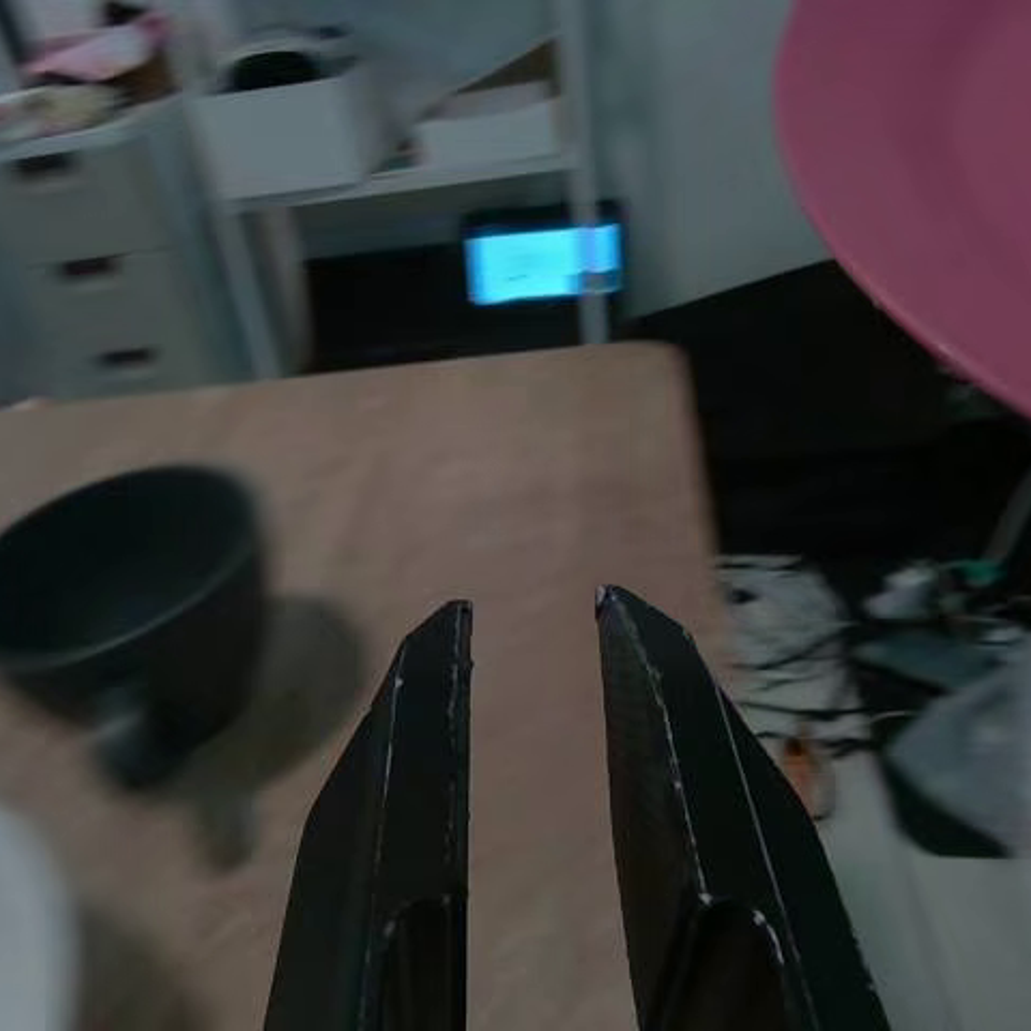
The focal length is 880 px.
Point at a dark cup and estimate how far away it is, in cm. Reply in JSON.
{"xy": [144, 643], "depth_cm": 25.8}
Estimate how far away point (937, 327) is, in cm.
12.9
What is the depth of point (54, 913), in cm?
21.1
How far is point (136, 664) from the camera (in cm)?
26.0
